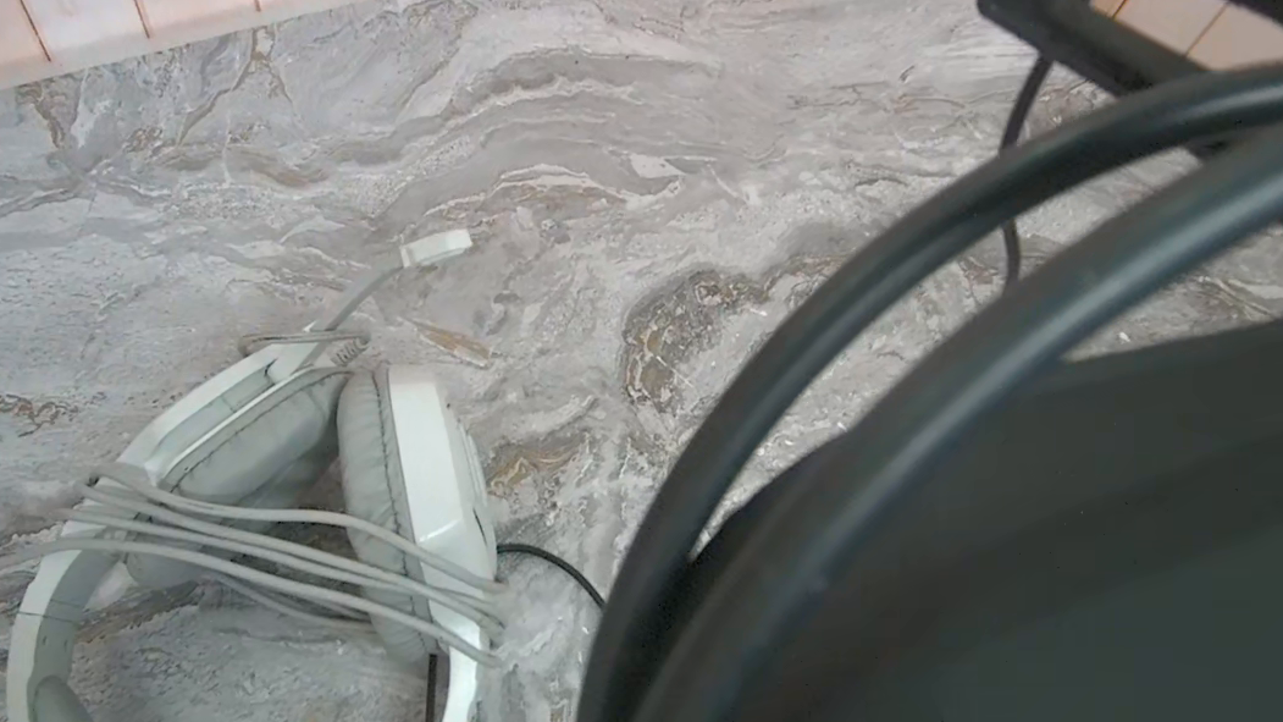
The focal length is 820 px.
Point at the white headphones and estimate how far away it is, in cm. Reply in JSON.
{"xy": [231, 455], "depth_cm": 32.1}
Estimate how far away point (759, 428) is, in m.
0.08
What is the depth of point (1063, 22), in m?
0.16
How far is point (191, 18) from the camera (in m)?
0.59
